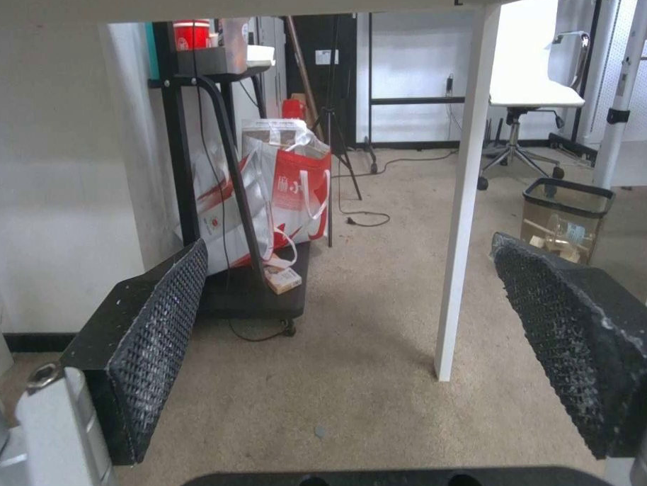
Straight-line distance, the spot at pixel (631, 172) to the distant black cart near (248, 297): 141cm.
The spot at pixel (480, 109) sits 71cm from the camera.
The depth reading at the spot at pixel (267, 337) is 108cm.
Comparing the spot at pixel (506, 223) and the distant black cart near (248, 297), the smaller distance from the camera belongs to the distant black cart near (248, 297).
